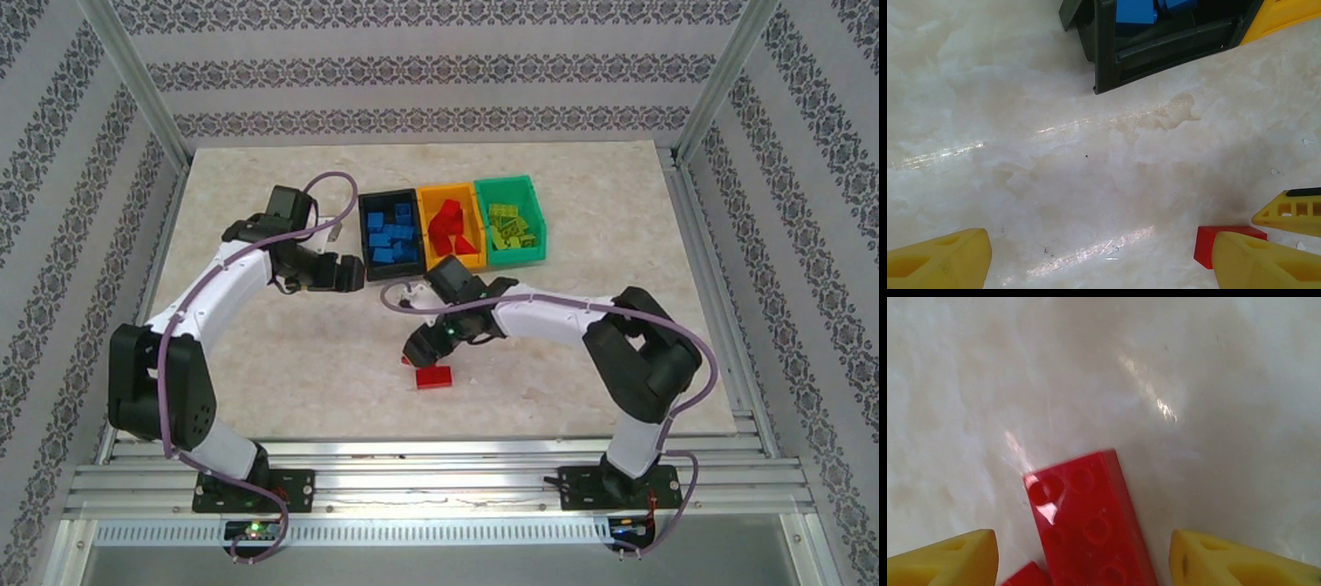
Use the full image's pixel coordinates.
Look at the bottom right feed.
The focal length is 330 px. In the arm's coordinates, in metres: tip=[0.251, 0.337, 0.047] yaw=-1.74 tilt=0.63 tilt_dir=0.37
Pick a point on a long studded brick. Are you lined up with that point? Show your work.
Long studded brick: at (1094, 540)
Where the gripper would land, going straight down: (1098, 534)
Gap right in the image: about -0.001 m
Gap up in the image: about -0.001 m
Image right, in the arm's axes = (cos(yaw), sin(yaw)) = (cos(-1.74), sin(-1.74)) = (-0.168, -0.986)
Image up, in the arm's axes = (-sin(yaw), cos(yaw)) = (0.986, -0.168)
Move = gap right * image right + gap up * image up = -0.001 * (-0.168, -0.986) + (-0.001) * (0.986, -0.168) = (-0.001, 0.001) m
Target = tip + move = (0.251, 0.337) + (-0.001, 0.001) = (0.250, 0.338) m
Distance to move = sqrt((-0.001)^2 + 0.001^2) = 0.001 m
Lined up (within 0.02 m)? 0.001 < 0.02, so yes
